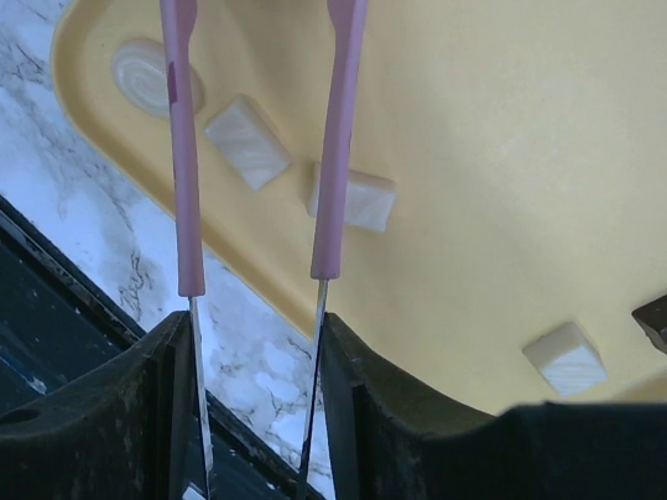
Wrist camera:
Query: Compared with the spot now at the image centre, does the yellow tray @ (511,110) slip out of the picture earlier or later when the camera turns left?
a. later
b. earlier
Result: b
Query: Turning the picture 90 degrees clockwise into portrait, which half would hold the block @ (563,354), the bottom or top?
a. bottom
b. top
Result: a
